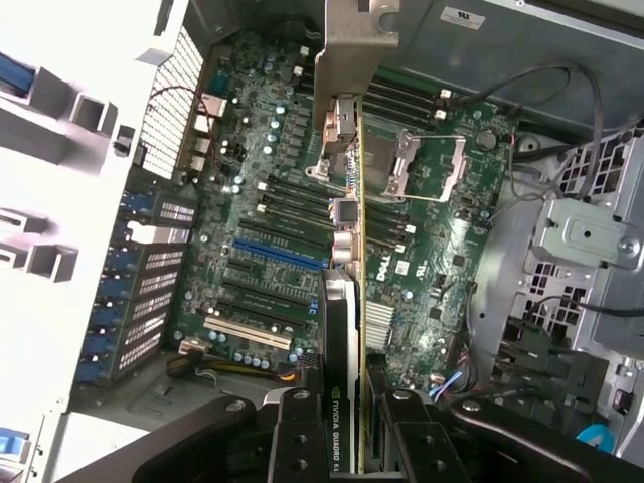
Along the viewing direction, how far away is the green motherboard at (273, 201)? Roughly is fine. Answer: approximately 15 inches
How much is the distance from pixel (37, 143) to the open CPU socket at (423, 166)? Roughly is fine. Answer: approximately 15 inches
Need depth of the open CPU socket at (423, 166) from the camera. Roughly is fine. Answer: approximately 16 inches
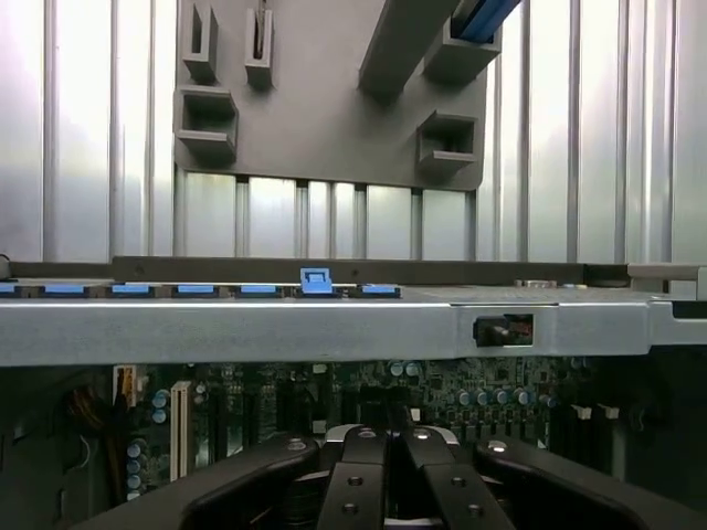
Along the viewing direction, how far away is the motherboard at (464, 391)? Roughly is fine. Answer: approximately 11 inches
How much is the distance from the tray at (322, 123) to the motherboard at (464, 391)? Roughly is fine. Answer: approximately 8 inches
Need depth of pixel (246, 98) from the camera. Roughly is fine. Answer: approximately 11 inches
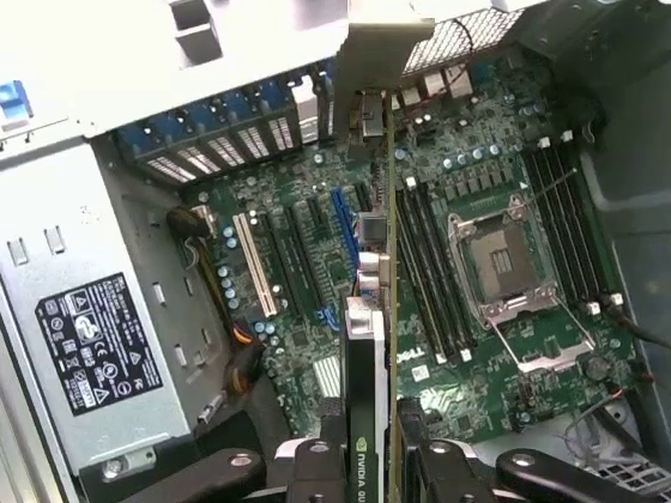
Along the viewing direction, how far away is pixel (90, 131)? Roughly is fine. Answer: approximately 10 inches
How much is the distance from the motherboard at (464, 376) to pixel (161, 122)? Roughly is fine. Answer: approximately 12 inches
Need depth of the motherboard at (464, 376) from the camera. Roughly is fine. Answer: approximately 16 inches
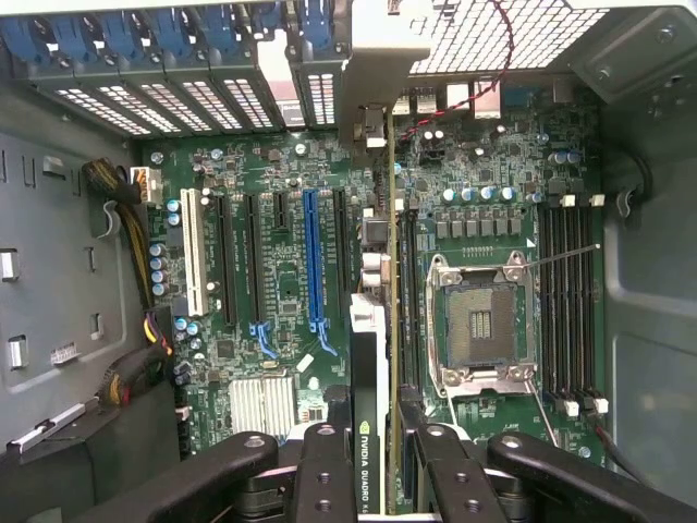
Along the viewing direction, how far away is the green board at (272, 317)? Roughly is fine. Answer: approximately 12 inches
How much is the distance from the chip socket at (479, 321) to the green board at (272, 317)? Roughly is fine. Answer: approximately 6 inches
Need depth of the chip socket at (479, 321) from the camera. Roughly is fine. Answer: approximately 12 inches
